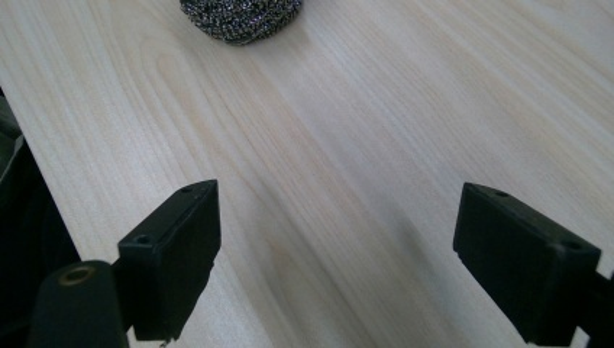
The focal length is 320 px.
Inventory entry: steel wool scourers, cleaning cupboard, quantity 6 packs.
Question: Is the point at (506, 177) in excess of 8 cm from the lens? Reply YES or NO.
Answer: YES.

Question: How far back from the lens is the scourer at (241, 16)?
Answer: Around 12.9 cm.

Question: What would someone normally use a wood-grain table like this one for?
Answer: A table is normally used as a flat surface to put things on or work at.

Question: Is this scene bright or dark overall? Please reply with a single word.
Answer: Bright

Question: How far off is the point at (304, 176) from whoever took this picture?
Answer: Around 13.2 cm.

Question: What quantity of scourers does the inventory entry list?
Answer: The inventory entry lists 6 packs of scourers.

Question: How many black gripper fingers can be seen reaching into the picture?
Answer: Two black gripper fingers can be seen.

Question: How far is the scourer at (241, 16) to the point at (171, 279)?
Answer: Around 10.7 cm.

